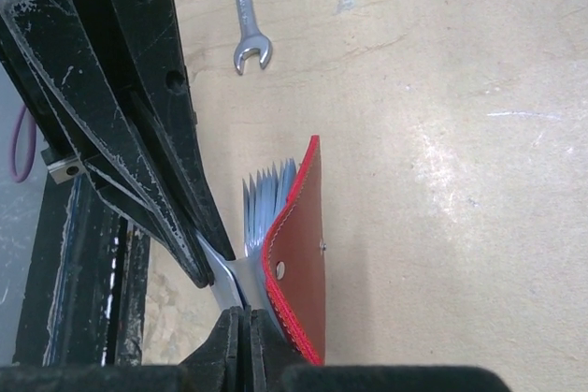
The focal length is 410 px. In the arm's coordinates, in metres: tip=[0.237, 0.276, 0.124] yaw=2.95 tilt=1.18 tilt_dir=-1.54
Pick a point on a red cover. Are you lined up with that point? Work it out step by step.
Red cover: at (294, 246)
Where the gripper would land if it went straight down: (335, 353)
Error right in the picture ≈ 0.018 m (as if seen from straight overhead; perspective puts the point's pixel left of the landing spot)
Error up in the picture ≈ 0.031 m
Picture right, in the arm's axes = (cos(yaw), sin(yaw)) = (cos(2.95), sin(2.95)) = (-0.982, 0.190)
Picture up, in the arm's axes = (-sin(yaw), cos(yaw)) = (-0.190, -0.982)
Move = error right · picture right + error up · picture up = 0.018 · (-0.982, 0.190) + 0.031 · (-0.190, -0.982) = (-0.024, -0.027) m
Goal = tip + move = (0.237, 0.276) + (-0.024, -0.027) = (0.213, 0.249) m
Length of the move = √((-0.024)² + (-0.027)²) = 0.036 m
Lined up (within 0.02 m)? 0.036 ≥ 0.02, so no
